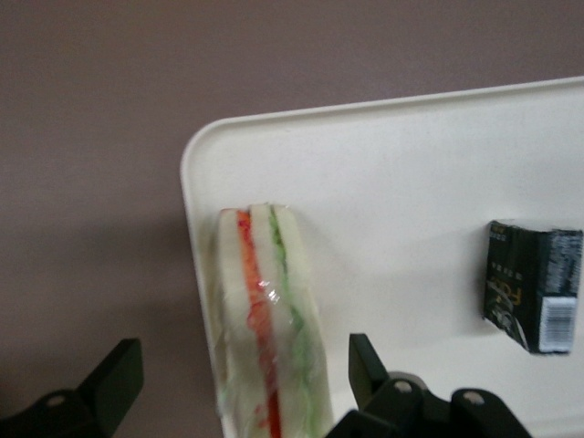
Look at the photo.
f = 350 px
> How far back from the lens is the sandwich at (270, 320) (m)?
Looks like 0.165 metres.
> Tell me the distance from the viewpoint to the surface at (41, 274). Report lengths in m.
It's about 0.249 metres away.
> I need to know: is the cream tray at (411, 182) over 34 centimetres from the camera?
no
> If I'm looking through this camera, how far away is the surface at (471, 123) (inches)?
Approximately 9.6 inches.
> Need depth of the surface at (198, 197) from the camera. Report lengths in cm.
Somewhere near 24.3 centimetres.
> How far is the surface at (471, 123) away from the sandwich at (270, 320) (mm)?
Roughly 193 millimetres.
